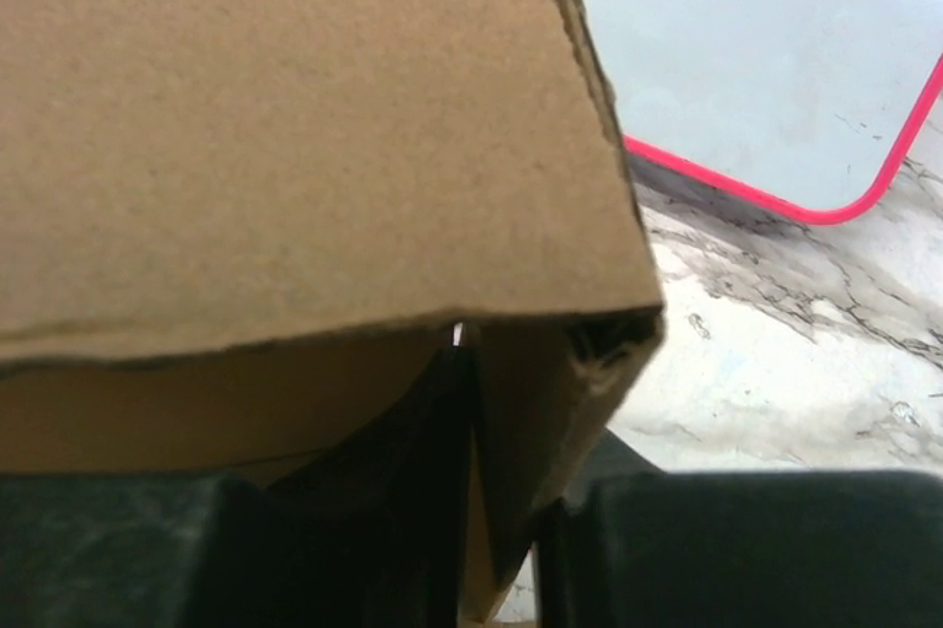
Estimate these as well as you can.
(1) Suppose the picture is shown in a mirror. Does the whiteboard at pixel column 779, row 36 then appear on the right?
Solution: No.
(2) Suppose the image is mirrored across its horizontal midline. Is the cardboard at pixel column 261, row 164 then right or left of centre?
Solution: Left.
